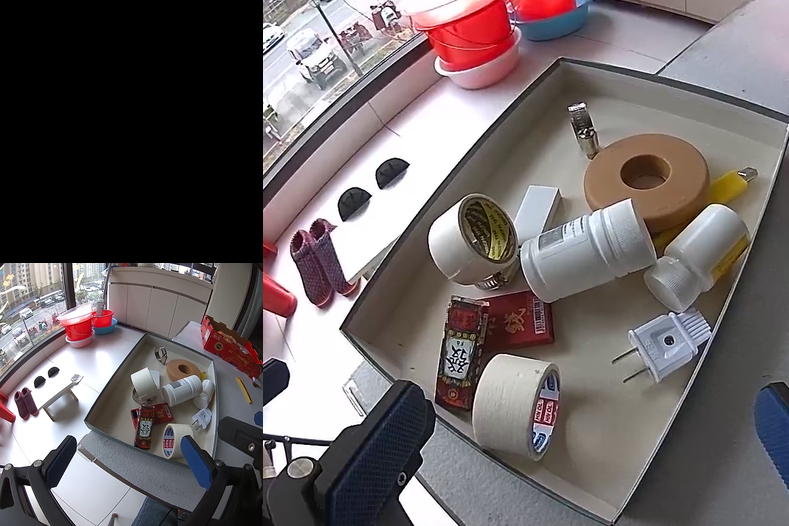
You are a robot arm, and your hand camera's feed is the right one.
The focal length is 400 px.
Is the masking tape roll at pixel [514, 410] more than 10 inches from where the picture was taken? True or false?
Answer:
false
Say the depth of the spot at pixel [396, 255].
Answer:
About 10.6 inches from the camera.
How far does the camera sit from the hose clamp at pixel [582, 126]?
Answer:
10.7 inches.
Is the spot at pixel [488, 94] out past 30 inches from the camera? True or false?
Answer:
true
